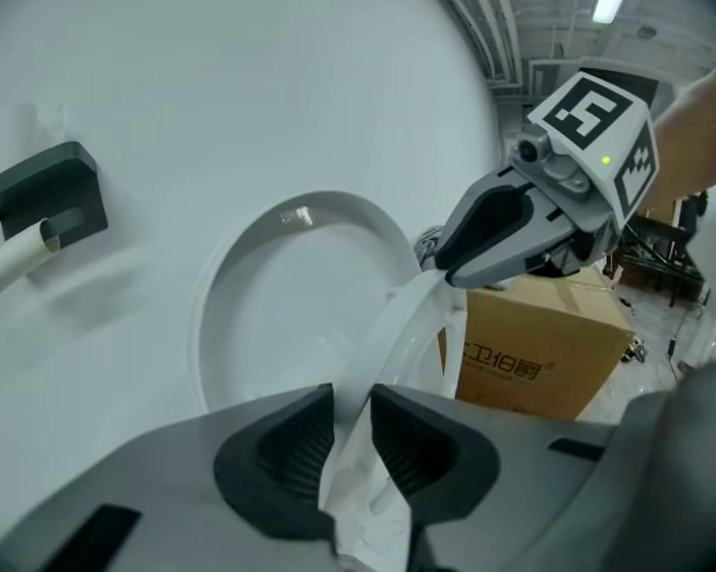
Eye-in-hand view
1. depth check: the spot at pixel (495,131) vs the spot at pixel (528,392), which is farther
Tell me briefly.
Probably the spot at pixel (495,131).
2. depth check: the spot at pixel (291,313) vs the spot at pixel (504,120), which is farther
Tell me briefly.
Probably the spot at pixel (504,120).
3. depth check: the spot at pixel (442,113) vs the spot at pixel (336,212), which is farther
Tell me briefly.
Probably the spot at pixel (442,113).
